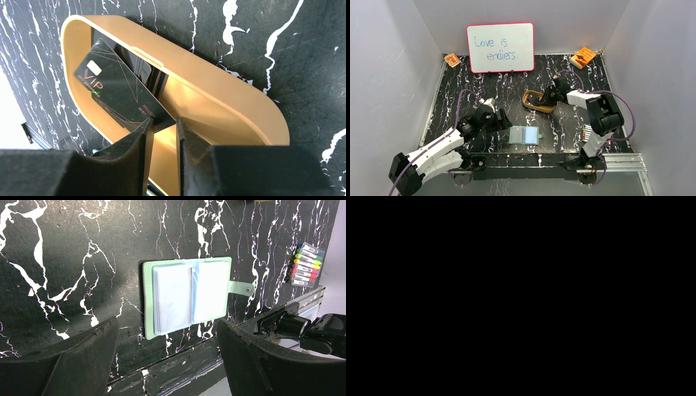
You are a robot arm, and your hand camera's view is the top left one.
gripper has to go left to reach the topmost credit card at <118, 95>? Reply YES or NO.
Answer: YES
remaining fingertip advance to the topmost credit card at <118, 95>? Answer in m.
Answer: 0.018 m
